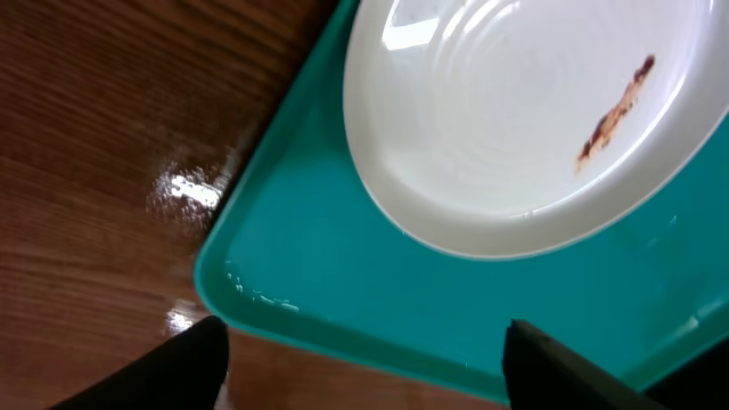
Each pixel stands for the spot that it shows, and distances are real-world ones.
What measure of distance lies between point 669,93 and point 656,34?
3.3 cm

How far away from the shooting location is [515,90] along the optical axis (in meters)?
0.180

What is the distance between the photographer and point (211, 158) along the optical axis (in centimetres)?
18.1

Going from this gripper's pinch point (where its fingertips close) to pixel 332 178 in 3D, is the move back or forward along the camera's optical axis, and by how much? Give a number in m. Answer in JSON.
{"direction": "forward", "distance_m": 0.099}

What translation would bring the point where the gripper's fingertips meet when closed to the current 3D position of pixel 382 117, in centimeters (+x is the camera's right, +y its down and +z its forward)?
(0.9, -7.5, 7.7)

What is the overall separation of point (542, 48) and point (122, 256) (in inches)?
9.54

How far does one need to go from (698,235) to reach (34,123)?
400 mm

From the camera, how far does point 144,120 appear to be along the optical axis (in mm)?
165

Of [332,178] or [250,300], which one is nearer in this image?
[332,178]

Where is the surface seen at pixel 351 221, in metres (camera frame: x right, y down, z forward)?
(-0.008, 0.009, 0.211)

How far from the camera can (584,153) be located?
20.1 cm

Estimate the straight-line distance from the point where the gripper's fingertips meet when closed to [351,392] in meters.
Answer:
0.246

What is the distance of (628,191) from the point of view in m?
0.199

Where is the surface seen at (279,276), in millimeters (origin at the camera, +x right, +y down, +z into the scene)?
(-53, 43, 227)

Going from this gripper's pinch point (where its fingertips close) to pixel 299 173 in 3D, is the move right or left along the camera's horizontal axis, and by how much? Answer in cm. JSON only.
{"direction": "left", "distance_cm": 3.3}

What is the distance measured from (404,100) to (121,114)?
12.7 centimetres

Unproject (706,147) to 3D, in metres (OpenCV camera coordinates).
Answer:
(0.205, -0.035, 0.220)

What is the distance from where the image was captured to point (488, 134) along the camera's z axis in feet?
0.628

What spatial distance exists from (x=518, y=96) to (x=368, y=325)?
6.98 inches

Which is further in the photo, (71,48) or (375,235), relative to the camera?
(375,235)

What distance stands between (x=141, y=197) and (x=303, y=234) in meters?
0.085

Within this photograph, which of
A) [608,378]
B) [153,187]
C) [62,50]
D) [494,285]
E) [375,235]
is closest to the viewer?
[608,378]

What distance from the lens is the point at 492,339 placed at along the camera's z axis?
294 mm

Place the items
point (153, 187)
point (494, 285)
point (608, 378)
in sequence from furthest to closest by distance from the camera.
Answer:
point (494, 285) > point (153, 187) > point (608, 378)

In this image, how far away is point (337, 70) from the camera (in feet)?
0.542

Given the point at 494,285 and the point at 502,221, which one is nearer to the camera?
the point at 502,221

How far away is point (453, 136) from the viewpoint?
0.188 meters
